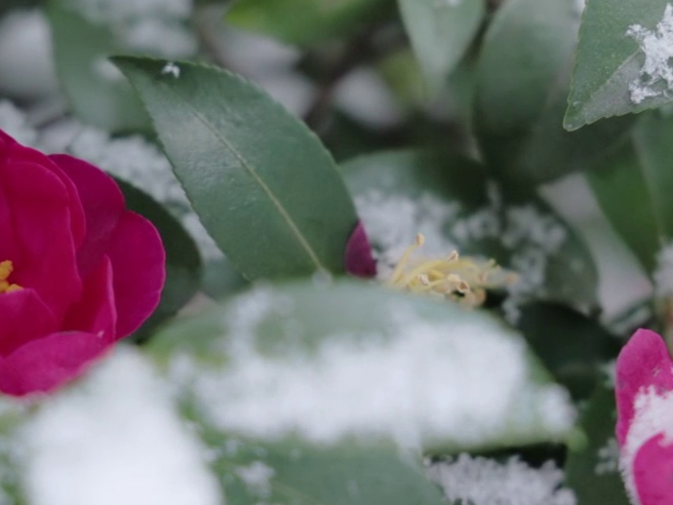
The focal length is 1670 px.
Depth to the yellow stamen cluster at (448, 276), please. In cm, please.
Approximately 25.7 cm
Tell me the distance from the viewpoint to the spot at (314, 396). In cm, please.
Approximately 19.7 cm
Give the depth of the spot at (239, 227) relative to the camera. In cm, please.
Approximately 24.5 cm
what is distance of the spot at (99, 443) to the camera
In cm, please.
Approximately 19.6 cm
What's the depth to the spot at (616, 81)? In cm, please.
Approximately 23.2 cm
